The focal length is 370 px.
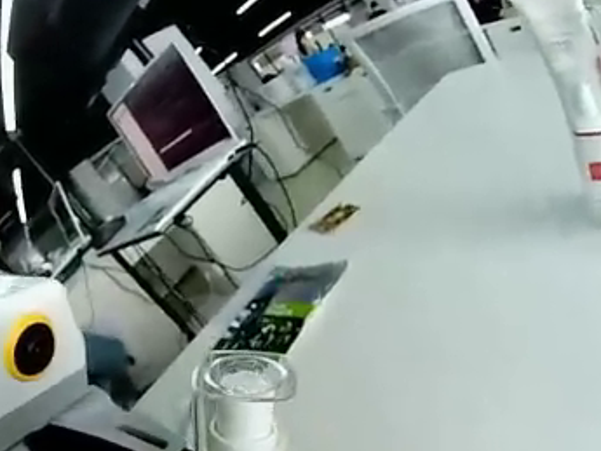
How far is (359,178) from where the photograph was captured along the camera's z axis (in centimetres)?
59.1

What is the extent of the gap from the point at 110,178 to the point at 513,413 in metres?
5.873

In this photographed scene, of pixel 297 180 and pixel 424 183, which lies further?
pixel 297 180

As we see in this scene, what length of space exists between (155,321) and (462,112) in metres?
1.528

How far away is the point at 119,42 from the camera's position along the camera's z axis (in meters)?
0.540

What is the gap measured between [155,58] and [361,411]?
2.246 feet

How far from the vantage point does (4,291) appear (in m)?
0.101

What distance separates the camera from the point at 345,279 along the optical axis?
0.363 m

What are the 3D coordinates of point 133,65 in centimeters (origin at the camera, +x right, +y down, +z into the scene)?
(-179.0, -195.0, 366.0)

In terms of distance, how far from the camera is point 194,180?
0.629 metres

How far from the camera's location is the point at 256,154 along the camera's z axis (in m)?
3.867

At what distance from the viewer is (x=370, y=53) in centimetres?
111.7

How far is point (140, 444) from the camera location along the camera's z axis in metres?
0.125

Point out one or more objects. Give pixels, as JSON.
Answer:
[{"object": "tube", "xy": [577, 70]}]

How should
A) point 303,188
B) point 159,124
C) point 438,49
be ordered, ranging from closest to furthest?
point 159,124, point 438,49, point 303,188

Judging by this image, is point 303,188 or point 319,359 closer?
point 319,359

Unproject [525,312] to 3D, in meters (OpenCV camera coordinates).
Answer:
(0.157, 0.049, 0.215)

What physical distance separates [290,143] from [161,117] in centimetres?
306.8
